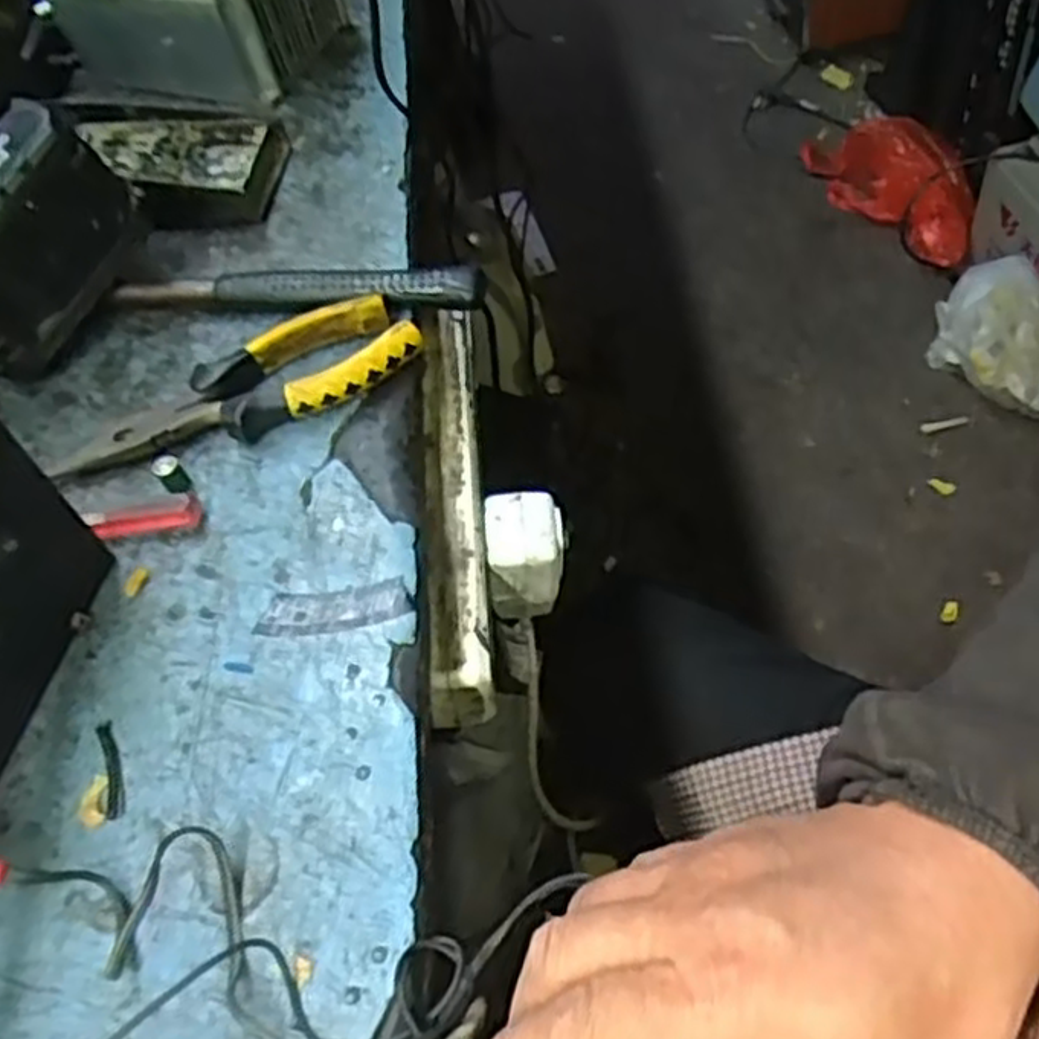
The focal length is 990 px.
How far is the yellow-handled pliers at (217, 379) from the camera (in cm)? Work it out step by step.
Edge pixels: (59, 481), (393, 313)
True size across the line of sight ~ 16.3 cm
Size in pixels = sqrt((393 - 59)**2 + (481 - 313)**2) = 374 px
Distance from the camera = focal length * true size / size in pixels = 990 * 16.3 / 374 = 43.1 cm
